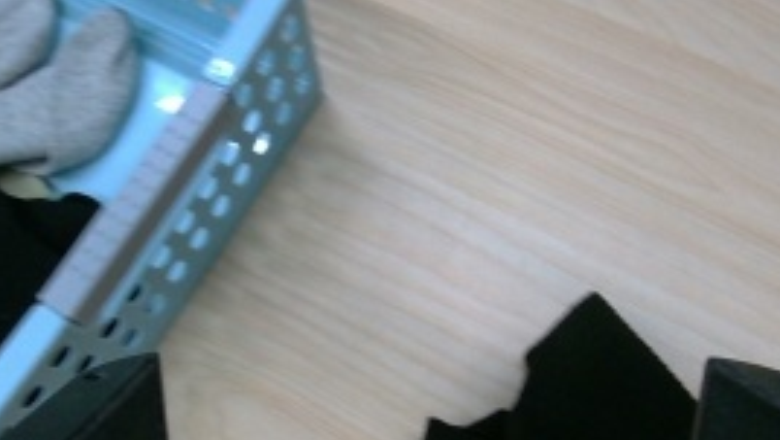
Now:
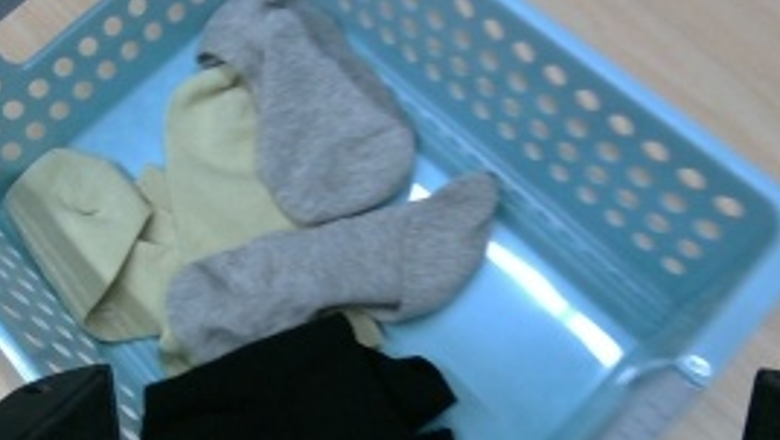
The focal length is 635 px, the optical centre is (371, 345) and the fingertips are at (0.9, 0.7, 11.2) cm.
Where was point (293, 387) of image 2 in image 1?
out of view
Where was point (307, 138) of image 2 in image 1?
out of view
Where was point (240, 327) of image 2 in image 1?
out of view
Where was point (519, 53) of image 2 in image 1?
out of view
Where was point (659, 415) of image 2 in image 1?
[189, 121]
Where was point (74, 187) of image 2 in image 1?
out of view
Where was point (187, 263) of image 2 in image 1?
out of view
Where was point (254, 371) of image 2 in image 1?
out of view
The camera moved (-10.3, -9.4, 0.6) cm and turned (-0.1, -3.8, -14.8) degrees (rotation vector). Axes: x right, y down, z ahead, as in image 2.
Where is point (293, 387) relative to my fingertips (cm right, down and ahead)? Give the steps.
Same point in image 1: out of view, so can't triangulate
Depth by eye ≈ 23.3 cm
Right of the camera = (x - centre x) × depth / focal length = (293 - 371) × 23.3 / 635 = -2.9 cm
Down from the camera = (y - centre y) × depth / focal length = (387 - 345) × 23.3 / 635 = 1.5 cm
From the fingertips = (right, down, depth) - fingertips = (-2.9, 1.5, 23.3) - (0.9, 0.7, 11.2) = (-3.8, 0.8, 12.1) cm
Between the fingers? no
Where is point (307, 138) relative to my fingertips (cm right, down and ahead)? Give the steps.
Same point in image 1: out of view, so can't triangulate
Depth by eye ≈ 29.7 cm
Right of the camera = (x - centre x) × depth / focal length = (307 - 371) × 29.7 / 635 = -3.0 cm
Down from the camera = (y - centre y) × depth / focal length = (138 - 345) × 29.7 / 635 = -9.7 cm
From the fingertips = (right, down, depth) - fingertips = (-3.0, -9.7, 29.7) - (0.9, 0.7, 11.2) = (-3.9, -10.4, 18.5) cm
Between the fingers? no
